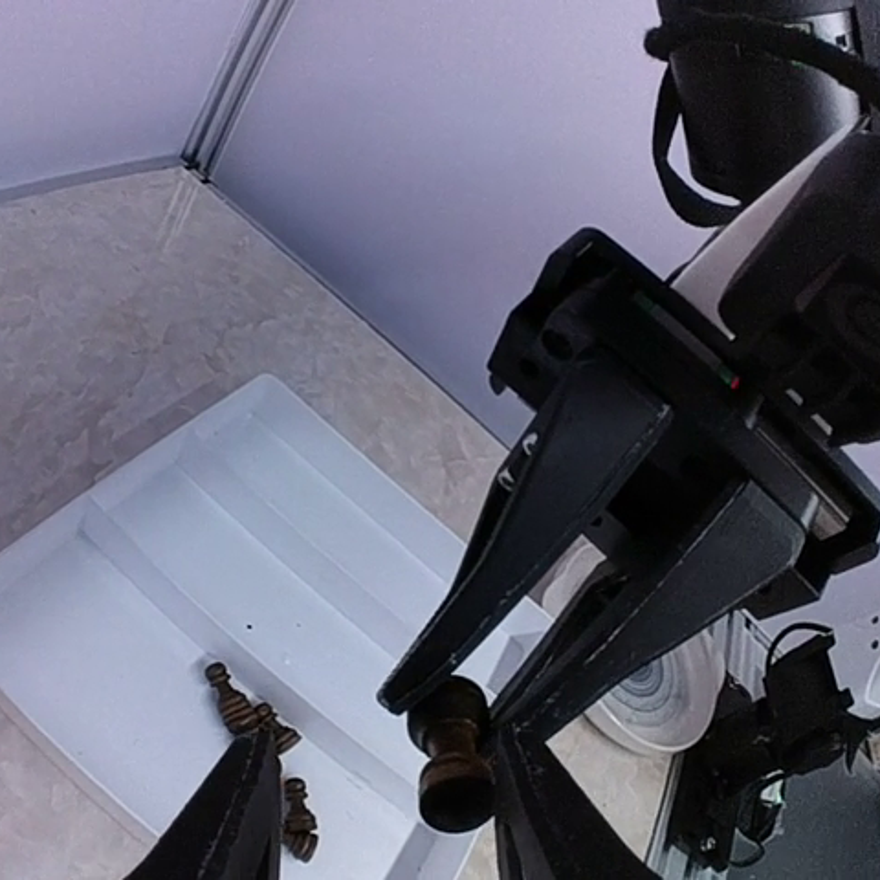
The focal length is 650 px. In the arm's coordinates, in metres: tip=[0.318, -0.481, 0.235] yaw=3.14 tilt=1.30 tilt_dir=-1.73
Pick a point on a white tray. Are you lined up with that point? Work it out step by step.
White tray: at (252, 545)
Where the gripper would land if lowered vertically: (142, 875)
Gap right in the picture ≈ 0.033 m
Gap up in the picture ≈ 0.198 m
Picture right, in the arm's axes = (cos(yaw), sin(yaw)) = (cos(3.14), sin(3.14)) = (-1.000, 0.002)
Picture up, in the arm's axes = (-sin(yaw), cos(yaw)) = (-0.002, -1.000)
Move = gap right × picture right + gap up × picture up = 0.033 × (-1.000, 0.002) + 0.198 × (-0.002, -1.000) = (-0.033, -0.198) m
New position = tip + move = (0.318, -0.481) + (-0.033, -0.198) = (0.285, -0.679) m
Length of the move = √((-0.033)² + (-0.198)²) = 0.201 m
Lined up (within 0.02 m)? 0.201 ≥ 0.02, so no
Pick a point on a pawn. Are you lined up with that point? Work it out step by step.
Pawn: at (239, 715)
Where the gripper would land if lowered vertically: (142, 875)
Gap right in the picture ≈ 0.034 m
Gap up in the picture ≈ 0.086 m
Picture right, in the arm's axes = (cos(yaw), sin(yaw)) = (cos(3.14), sin(3.14)) = (-1.000, 0.002)
Picture up, in the arm's axes = (-sin(yaw), cos(yaw)) = (-0.002, -1.000)
Move = gap right × picture right + gap up × picture up = 0.034 × (-1.000, 0.002) + 0.086 × (-0.002, -1.000) = (-0.034, -0.086) m
New position = tip + move = (0.318, -0.481) + (-0.034, -0.086) = (0.284, -0.567) m
Length of the move = √((-0.034)² + (-0.086)²) = 0.092 m
Lined up (within 0.02 m)? 0.092 ≥ 0.02, so no
